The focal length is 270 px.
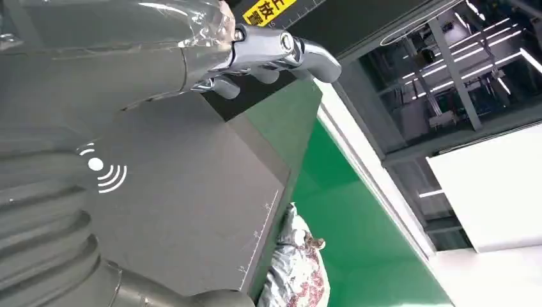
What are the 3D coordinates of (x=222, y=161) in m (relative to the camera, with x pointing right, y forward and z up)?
(-0.076, 0.385, -0.009)

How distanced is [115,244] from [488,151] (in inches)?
107.14

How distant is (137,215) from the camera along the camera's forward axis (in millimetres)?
273

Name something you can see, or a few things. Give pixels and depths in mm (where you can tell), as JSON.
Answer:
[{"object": "platform", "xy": [191, 210], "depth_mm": 324}, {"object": "parcel", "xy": [297, 275]}]

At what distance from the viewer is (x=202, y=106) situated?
0.389m

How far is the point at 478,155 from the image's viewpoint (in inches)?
89.01

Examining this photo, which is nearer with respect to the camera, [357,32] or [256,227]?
[357,32]

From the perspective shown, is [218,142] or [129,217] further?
[218,142]

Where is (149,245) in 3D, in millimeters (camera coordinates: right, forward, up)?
(-127, 272, -90)

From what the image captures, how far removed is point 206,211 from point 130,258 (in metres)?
0.104

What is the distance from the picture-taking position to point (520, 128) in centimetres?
203.7

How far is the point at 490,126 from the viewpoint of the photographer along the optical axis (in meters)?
2.127

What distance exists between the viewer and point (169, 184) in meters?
0.313

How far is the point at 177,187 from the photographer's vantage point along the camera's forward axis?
12.60 inches

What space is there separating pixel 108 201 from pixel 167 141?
99mm

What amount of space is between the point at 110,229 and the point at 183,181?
9.7cm

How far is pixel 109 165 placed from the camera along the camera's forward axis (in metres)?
0.268
